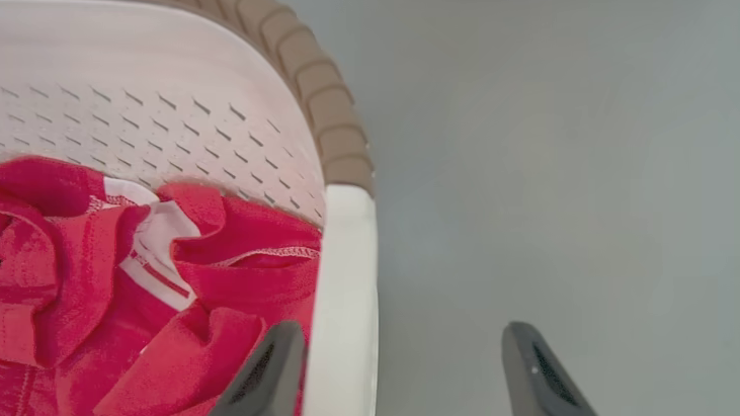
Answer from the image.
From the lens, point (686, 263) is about 19.8 cm away.
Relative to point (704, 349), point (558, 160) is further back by 4.5 cm.
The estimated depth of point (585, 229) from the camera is 21.5 cm.
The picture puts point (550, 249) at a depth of 21.6 cm.
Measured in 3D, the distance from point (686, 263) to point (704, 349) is 3.6 cm.
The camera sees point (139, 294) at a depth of 22.2 cm.
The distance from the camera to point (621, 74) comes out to 23.6 cm.
